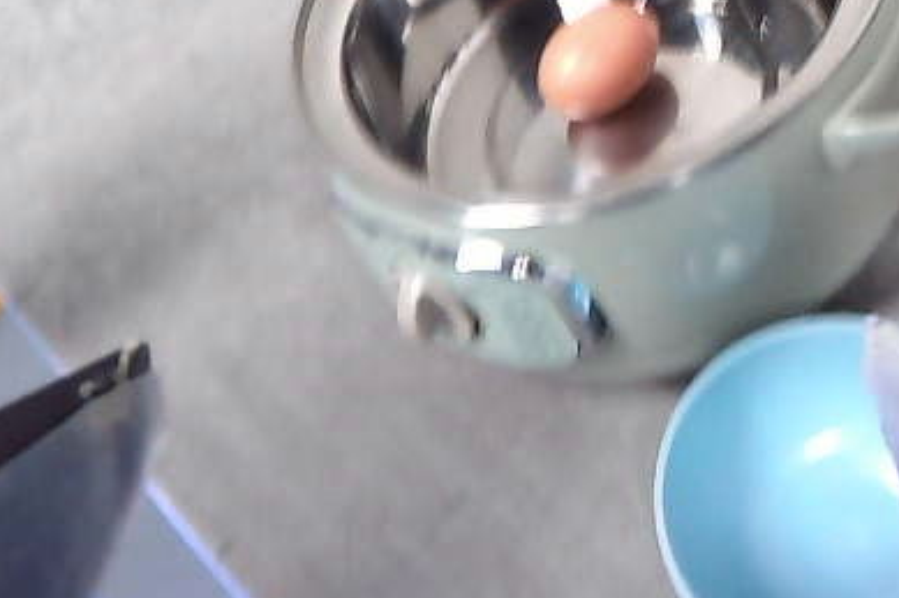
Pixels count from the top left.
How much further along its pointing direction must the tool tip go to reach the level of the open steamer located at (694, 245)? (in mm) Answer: About 202 mm.
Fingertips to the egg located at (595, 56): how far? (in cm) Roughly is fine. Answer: About 31 cm.
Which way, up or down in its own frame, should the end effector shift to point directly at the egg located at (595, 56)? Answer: Down.
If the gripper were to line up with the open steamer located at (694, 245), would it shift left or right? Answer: Right.
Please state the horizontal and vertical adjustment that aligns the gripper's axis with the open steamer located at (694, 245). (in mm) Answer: 57 mm right, then 78 mm down.
